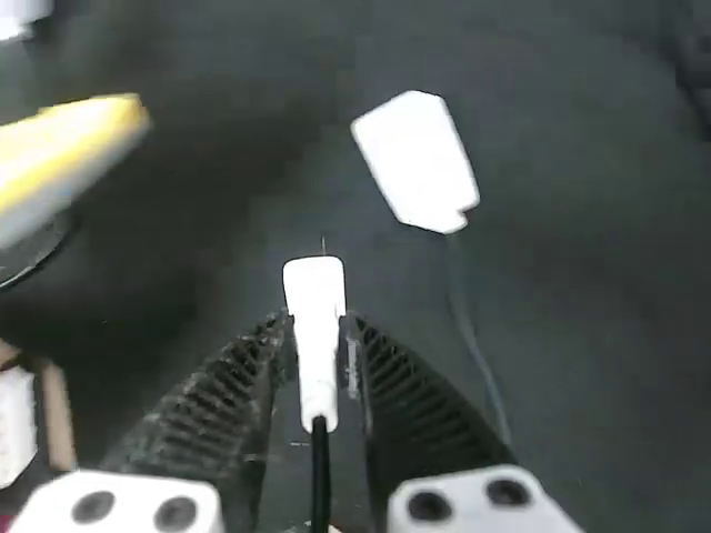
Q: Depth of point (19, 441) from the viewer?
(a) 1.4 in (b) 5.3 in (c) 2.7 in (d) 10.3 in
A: d
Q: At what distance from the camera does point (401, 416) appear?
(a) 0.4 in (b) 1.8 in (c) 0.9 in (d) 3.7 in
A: d
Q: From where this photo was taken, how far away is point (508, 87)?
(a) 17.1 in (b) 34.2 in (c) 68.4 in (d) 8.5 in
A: d
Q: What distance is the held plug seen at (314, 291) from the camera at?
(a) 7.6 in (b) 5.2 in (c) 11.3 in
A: b
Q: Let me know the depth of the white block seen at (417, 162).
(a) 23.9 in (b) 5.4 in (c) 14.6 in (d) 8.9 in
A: d
